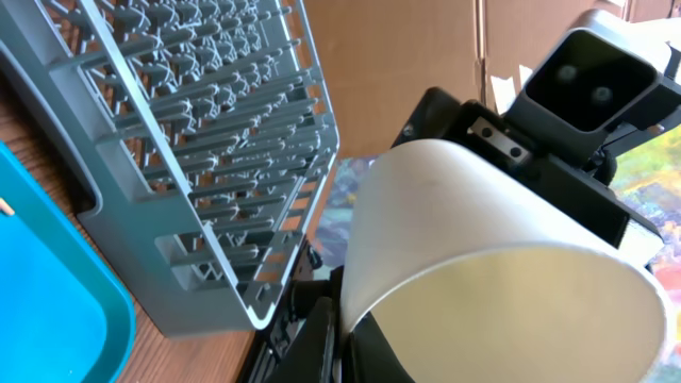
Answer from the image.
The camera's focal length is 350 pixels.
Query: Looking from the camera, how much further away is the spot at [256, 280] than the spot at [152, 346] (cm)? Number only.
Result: 6.7
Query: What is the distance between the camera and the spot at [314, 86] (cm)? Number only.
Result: 72.9
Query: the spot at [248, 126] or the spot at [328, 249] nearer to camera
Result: spot at [248, 126]
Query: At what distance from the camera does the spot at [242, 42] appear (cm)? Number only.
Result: 52.0
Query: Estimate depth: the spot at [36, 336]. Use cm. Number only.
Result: 23.7
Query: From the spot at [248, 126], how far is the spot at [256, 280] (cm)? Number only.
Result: 17.8
